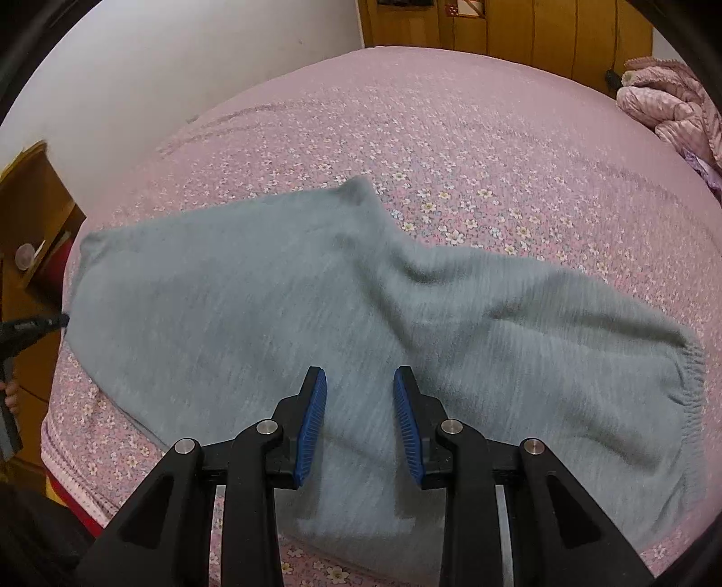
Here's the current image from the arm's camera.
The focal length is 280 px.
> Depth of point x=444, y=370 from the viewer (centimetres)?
11.4 centimetres
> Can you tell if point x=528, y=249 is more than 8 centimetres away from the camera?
Yes
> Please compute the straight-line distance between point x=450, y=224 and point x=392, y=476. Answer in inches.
5.9 inches
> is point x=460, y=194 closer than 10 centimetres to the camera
No
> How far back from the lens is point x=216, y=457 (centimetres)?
6.4 centimetres
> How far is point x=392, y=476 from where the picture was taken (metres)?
0.098 metres
